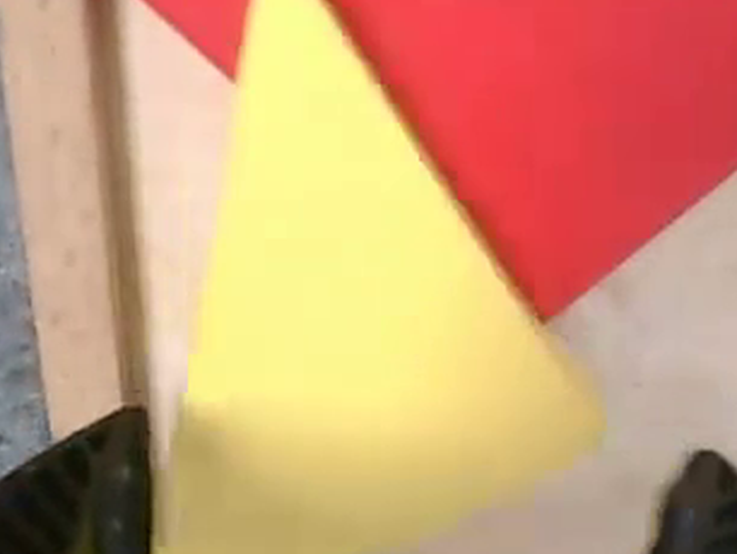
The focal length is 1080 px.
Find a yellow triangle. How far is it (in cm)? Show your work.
Pixel: (348, 348)
Edge pixels: (201, 291), (575, 363)
Size in pixels = √((575 - 201)² + (363 - 291)²) = 381 px
Physical size ≈ 4.5 cm
Depth = focal length · physical size / size in pixels = 1080 · 4.5 / 381 = 12.8 cm
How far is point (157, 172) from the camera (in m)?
0.13
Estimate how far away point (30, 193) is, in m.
0.12
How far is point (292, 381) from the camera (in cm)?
13.0
